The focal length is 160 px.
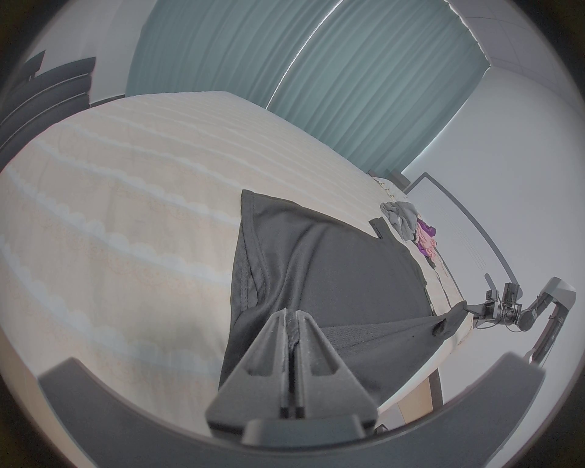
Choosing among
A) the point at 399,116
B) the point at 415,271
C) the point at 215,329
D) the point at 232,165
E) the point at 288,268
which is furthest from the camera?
the point at 399,116

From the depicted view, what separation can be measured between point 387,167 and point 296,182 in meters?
1.97

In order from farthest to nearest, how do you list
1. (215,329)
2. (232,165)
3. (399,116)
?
(399,116)
(232,165)
(215,329)

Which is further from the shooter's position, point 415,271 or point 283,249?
point 415,271

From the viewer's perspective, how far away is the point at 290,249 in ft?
0.67

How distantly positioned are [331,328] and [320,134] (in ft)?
5.65

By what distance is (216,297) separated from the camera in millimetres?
126

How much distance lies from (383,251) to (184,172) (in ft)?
1.47

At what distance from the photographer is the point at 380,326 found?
198mm

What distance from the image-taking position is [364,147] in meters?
1.53

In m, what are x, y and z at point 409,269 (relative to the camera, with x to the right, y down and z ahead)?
(0.359, 0.110, 0.410)

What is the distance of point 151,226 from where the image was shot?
0.13 meters

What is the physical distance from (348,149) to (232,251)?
1.82 meters

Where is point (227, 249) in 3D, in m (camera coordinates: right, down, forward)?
(-0.069, 0.017, 0.163)

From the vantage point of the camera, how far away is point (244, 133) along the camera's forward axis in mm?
399

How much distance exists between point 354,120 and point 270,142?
4.583ft

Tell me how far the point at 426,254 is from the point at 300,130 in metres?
1.15

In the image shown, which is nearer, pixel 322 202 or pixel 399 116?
pixel 322 202

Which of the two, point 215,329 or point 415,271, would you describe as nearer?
point 215,329

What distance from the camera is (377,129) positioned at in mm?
1374

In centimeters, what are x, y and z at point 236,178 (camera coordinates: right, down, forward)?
(-9.2, -9.2, 24.8)

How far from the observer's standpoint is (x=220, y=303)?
0.410 ft

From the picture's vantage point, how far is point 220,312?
120 mm
